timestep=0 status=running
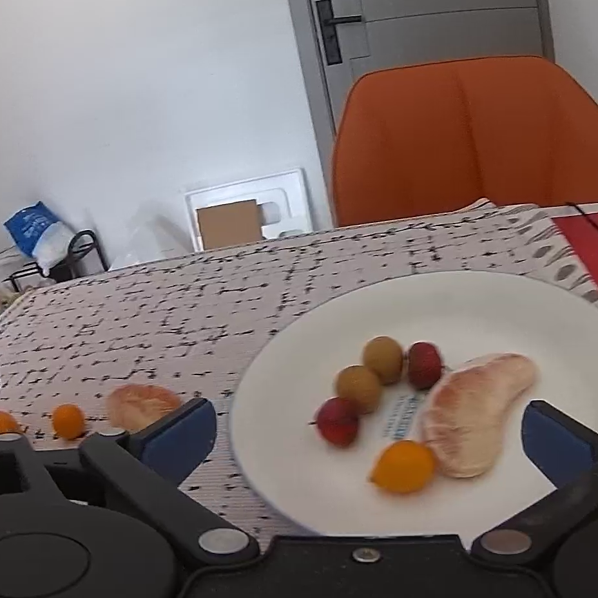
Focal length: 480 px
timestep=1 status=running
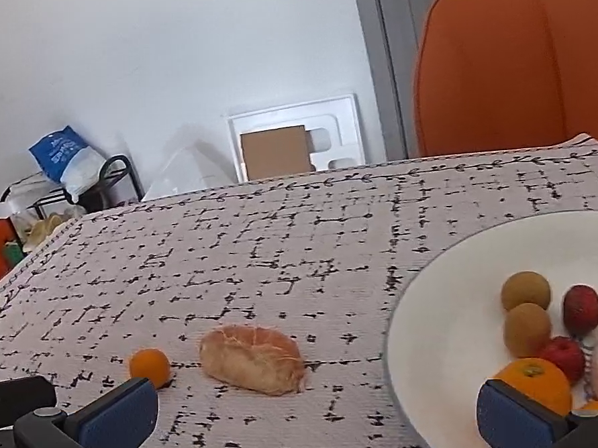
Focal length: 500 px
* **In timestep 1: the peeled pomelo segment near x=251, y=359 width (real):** 36 millimeters
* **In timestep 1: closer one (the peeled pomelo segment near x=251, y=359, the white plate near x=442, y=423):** The white plate
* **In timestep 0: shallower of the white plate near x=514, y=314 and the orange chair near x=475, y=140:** The white plate
